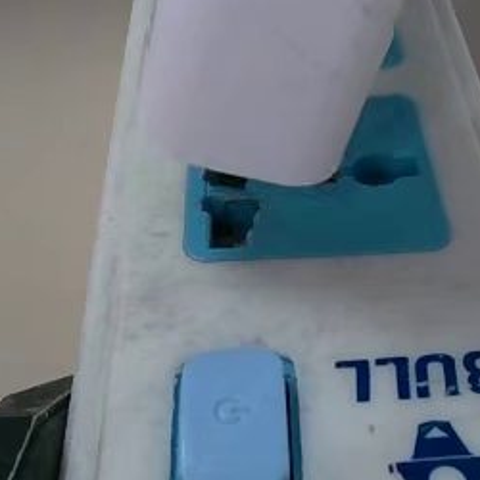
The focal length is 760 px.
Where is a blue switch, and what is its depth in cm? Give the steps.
Location: (227, 434)
Opposite edges: (171, 435), (298, 435)
Apparent size = 298 - 171 = 127 px
Real size: about 1.2 cm
Depth = focal length * real size / apparent size = 760 * 1.2 / 127 = 7.2 cm
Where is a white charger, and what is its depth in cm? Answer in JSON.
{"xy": [283, 6], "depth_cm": 6.7}
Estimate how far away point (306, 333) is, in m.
0.081
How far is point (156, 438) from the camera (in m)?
0.074
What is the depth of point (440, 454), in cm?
7.2
